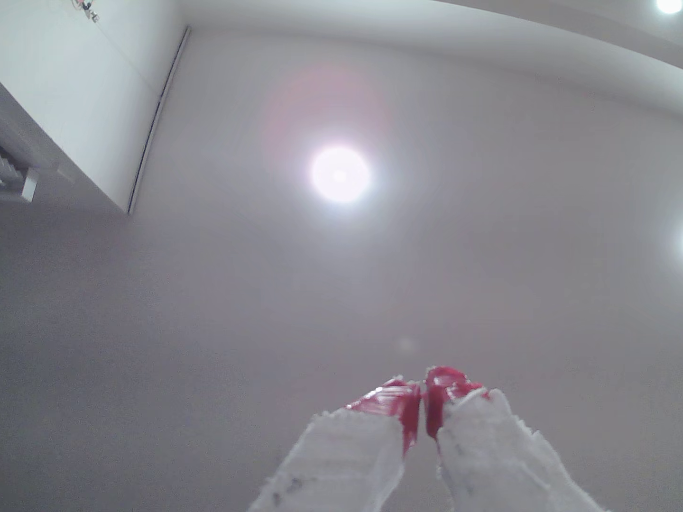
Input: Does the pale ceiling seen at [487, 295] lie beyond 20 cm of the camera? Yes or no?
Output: Yes.
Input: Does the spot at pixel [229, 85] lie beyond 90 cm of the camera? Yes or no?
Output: No.
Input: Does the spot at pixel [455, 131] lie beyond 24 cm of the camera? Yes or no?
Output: Yes.
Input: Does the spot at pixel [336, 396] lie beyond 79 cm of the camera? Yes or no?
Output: No.
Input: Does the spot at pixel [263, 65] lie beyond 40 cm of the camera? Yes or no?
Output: Yes.
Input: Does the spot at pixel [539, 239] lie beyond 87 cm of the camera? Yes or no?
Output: No.
